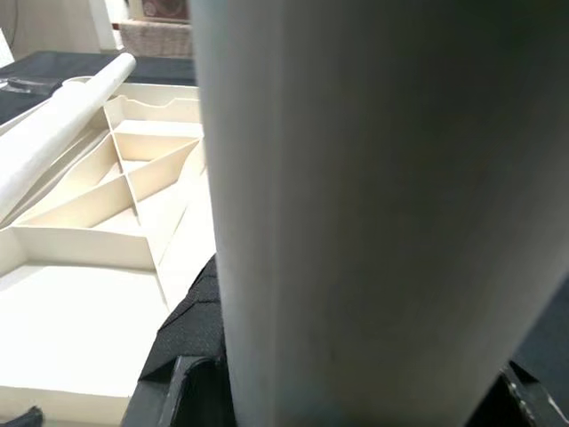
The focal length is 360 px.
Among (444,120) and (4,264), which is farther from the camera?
(4,264)

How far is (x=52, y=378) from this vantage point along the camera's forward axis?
194 millimetres

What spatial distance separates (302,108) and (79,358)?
22.3 cm

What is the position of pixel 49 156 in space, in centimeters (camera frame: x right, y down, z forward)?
(-20.6, -4.6, 31.1)

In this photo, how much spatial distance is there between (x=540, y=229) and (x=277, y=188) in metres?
0.03

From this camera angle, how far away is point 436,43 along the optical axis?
3.9 centimetres

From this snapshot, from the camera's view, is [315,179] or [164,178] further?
[164,178]

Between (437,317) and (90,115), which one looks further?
(90,115)

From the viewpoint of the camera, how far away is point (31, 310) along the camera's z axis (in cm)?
23.0

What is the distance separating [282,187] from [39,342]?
0.771ft

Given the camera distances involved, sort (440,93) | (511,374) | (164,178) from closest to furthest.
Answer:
(440,93) → (511,374) → (164,178)

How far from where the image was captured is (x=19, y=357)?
0.20 m

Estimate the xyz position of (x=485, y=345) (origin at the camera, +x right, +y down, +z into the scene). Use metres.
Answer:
(0.031, 0.021, 0.057)

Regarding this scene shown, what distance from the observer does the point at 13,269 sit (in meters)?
0.25

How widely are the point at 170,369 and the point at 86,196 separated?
264mm

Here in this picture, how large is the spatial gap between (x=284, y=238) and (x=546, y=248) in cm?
3.5

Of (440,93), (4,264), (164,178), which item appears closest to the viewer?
(440,93)

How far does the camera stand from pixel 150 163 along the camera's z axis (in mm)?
323

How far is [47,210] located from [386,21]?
0.30 metres

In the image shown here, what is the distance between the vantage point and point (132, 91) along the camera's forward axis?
0.45m

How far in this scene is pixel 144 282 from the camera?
0.813ft

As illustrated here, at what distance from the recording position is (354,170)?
45 mm

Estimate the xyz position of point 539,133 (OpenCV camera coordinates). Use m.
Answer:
(0.029, -0.009, 0.041)
